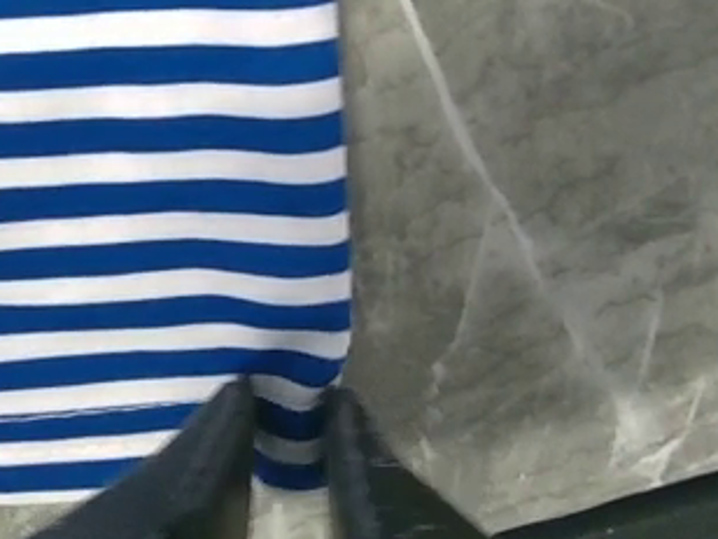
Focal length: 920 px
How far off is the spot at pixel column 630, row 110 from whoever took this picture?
The depth is 13.5 cm.
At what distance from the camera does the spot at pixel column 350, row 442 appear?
It's about 11.4 cm away.
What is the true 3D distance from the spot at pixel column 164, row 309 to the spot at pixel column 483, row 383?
Around 5.5 cm.
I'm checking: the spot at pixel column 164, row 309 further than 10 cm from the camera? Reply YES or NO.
YES
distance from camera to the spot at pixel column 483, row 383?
I'd say 15.5 cm.
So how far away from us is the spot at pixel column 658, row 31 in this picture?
Approximately 13.0 cm.
